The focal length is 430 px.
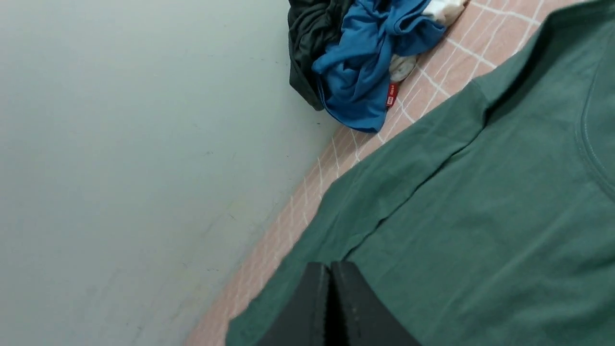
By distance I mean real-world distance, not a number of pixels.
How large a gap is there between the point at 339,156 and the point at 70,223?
0.553 meters

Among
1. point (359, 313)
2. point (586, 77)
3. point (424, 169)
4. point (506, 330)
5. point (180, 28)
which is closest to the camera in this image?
point (359, 313)

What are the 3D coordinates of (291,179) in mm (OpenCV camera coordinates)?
(-49, -4, 846)

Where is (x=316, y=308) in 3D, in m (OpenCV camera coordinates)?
(0.000, 0.026, 0.088)

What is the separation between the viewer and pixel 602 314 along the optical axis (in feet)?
0.728

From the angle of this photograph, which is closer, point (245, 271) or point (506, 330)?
point (506, 330)

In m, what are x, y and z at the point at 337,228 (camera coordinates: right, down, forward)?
(0.023, 0.054, 0.496)

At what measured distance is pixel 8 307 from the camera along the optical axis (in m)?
0.950

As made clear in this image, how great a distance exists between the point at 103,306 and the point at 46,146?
1.301 ft

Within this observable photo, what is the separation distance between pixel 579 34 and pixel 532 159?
0.102m

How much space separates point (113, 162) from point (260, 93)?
300mm

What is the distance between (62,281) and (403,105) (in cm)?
80.6

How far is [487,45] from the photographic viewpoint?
44.4 cm

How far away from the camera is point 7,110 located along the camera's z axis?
0.730 meters

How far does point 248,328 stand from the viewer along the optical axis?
2.209 ft

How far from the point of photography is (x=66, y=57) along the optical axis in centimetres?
69.6

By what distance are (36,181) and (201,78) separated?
0.371 metres

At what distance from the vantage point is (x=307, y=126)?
2.599 ft

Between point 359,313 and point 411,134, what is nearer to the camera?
point 359,313

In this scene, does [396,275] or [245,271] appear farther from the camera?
[245,271]

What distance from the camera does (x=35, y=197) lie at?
0.819 m

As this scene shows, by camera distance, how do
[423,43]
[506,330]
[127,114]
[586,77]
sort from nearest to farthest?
1. [506,330]
2. [586,77]
3. [423,43]
4. [127,114]

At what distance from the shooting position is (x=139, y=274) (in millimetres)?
938
